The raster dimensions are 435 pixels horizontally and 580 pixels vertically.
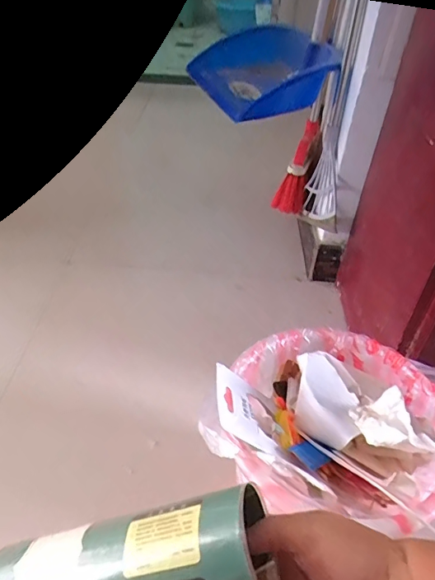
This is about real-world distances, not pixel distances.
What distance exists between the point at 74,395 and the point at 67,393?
0.014 m

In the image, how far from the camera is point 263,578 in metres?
0.300

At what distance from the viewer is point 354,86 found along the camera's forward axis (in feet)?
2.772

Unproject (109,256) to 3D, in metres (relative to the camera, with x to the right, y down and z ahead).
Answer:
(-0.247, -0.077, 1.053)

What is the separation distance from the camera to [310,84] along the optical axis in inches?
38.27

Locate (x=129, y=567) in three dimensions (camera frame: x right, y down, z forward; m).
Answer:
(-0.055, 0.175, 0.290)

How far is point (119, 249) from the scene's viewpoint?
1.082m

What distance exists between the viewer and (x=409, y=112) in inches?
28.54

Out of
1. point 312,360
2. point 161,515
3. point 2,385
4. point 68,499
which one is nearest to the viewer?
point 161,515

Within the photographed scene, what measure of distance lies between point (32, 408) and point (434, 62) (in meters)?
0.798

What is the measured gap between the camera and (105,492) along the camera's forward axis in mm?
648

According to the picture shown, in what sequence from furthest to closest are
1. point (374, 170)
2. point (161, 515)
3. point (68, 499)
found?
point (374, 170) → point (68, 499) → point (161, 515)

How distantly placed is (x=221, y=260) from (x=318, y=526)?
785mm

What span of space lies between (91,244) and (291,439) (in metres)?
0.790

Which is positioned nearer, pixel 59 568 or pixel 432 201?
pixel 59 568

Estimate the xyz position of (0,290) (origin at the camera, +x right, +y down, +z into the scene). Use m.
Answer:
(-0.450, 0.001, 0.950)

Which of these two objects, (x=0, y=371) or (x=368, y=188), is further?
(x=368, y=188)

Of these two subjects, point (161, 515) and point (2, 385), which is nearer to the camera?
point (161, 515)

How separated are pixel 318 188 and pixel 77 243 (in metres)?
0.584

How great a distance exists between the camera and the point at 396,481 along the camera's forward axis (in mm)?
424

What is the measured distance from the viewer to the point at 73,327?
87.6 centimetres

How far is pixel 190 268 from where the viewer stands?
40.27 inches

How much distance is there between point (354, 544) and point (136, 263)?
2.713 ft
